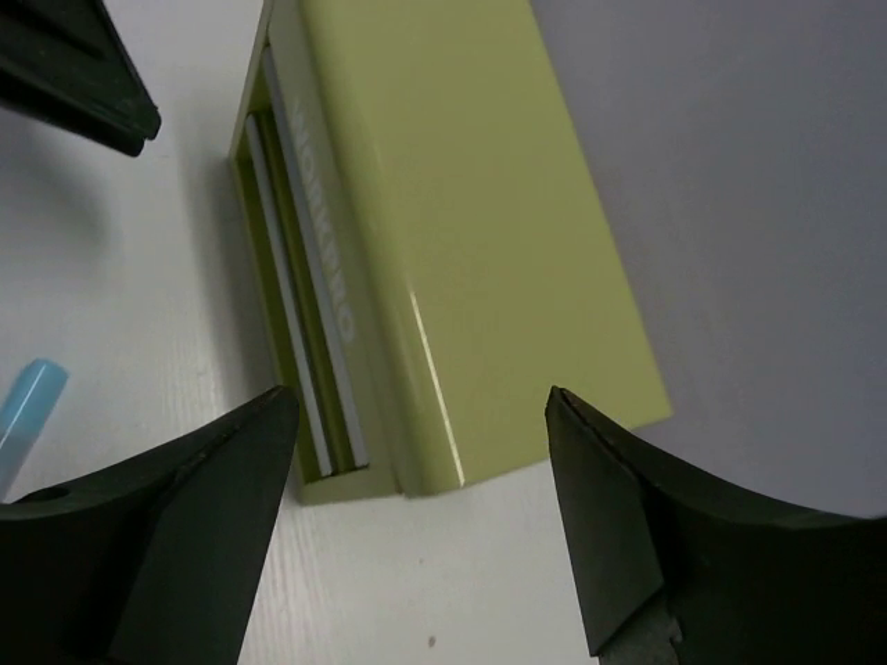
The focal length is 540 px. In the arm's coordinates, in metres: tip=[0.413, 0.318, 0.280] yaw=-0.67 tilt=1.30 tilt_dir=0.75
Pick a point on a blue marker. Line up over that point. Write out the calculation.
Blue marker: pixel (27, 402)
Going straight down, the gripper lands at: (249, 488)
Offset right in the image ≈ -0.131 m
Offset up in the image ≈ 0.038 m
Image right, in the arm's axes = (cos(yaw), sin(yaw)) = (cos(-0.67), sin(-0.67)) = (0.784, -0.621)
Image up, in the arm's axes = (-sin(yaw), cos(yaw)) = (0.621, 0.784)
Move = offset right × image right + offset up × image up = -0.131 × (0.784, -0.621) + 0.038 × (0.621, 0.784) = (-0.079, 0.111) m
Target = tip + move = (0.413, 0.318) + (-0.079, 0.111) = (0.334, 0.429) m
Length of the move = √((-0.079)² + 0.111²) = 0.136 m
Lined up already (within 0.02 m)? 0.136 ≥ 0.02, so no
